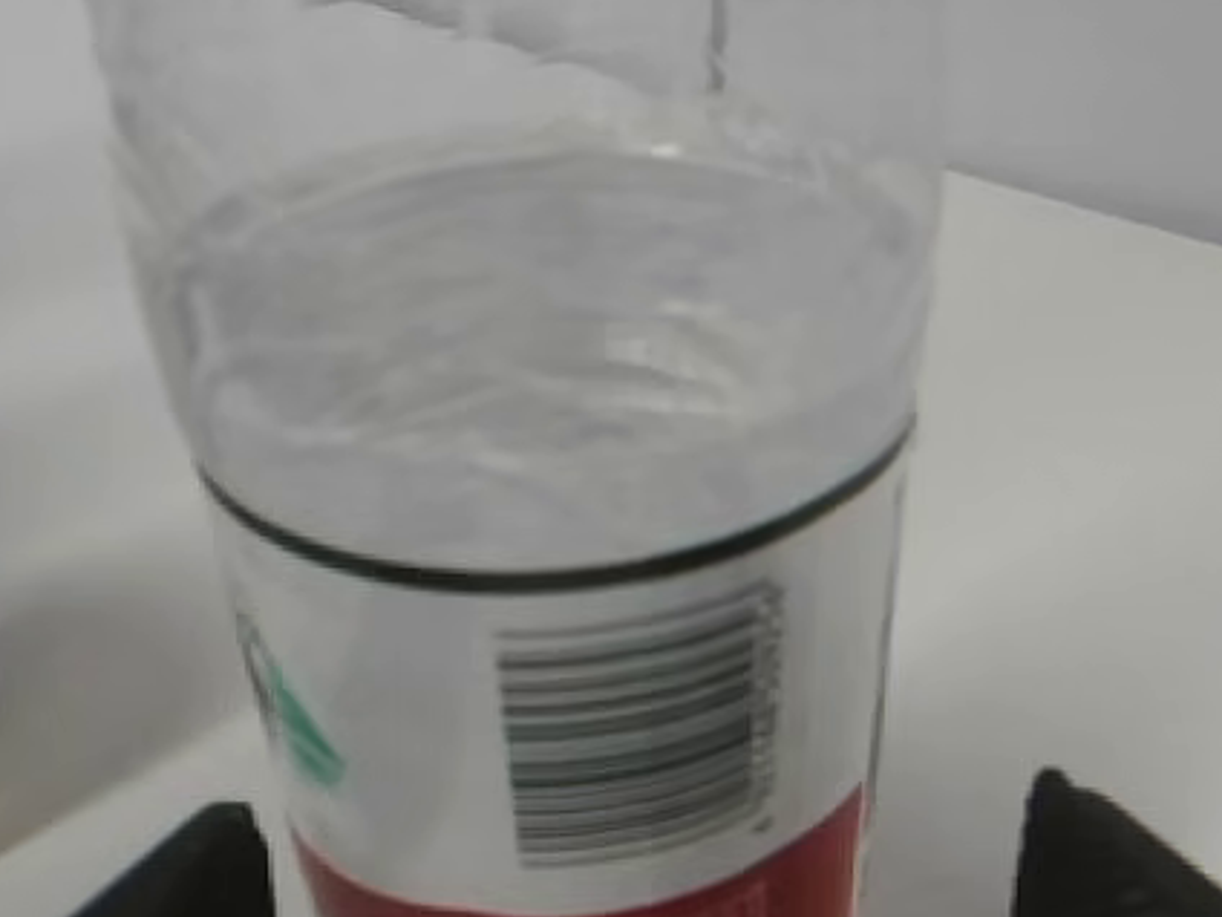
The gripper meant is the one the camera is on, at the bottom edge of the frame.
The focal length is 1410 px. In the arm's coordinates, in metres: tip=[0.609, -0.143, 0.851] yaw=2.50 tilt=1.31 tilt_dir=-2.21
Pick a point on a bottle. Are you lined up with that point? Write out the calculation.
Bottle: at (569, 676)
Spot straight below the gripper: (644, 887)
Offset right in the image ≈ -0.007 m
Offset up in the image ≈ -0.003 m
Image right, in the arm's axes = (cos(yaw), sin(yaw)) = (cos(2.50), sin(2.50)) = (-0.801, 0.598)
Image up, in the arm's axes = (-sin(yaw), cos(yaw)) = (-0.598, -0.801)
Move = offset right × image right + offset up × image up = -0.007 × (-0.801, 0.598) + (-0.003) × (-0.598, -0.801) = (0.007, -0.002) m
New position = tip + move = (0.609, -0.143) + (0.007, -0.002) = (0.616, -0.145) m
Length of the move = √(0.007² + (-0.002)²) = 0.007 m
Lined up (within 0.02 m)? 0.007 < 0.02, so yes
